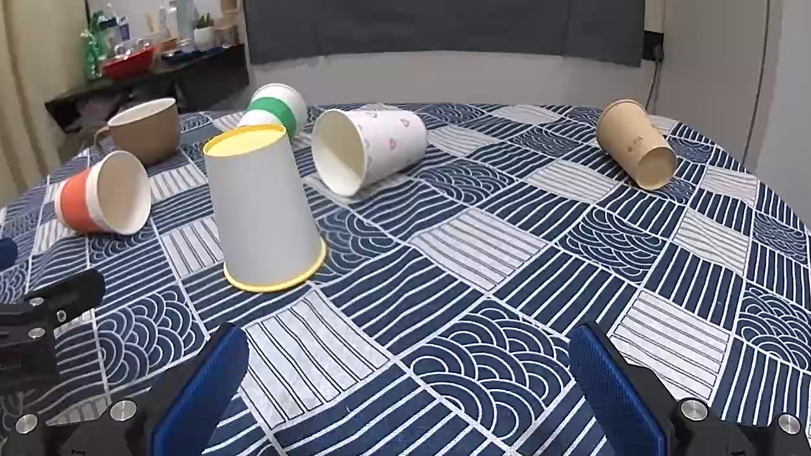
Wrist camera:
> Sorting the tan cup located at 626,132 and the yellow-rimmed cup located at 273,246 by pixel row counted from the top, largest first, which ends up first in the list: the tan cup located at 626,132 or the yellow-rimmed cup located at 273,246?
the yellow-rimmed cup
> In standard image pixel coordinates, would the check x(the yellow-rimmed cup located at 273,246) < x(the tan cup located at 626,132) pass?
yes
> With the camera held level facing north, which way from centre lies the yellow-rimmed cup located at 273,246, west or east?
west
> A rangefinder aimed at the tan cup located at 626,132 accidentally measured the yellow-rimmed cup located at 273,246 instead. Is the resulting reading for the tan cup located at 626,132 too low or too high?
too low
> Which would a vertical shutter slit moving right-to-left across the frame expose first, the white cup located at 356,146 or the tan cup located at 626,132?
the tan cup
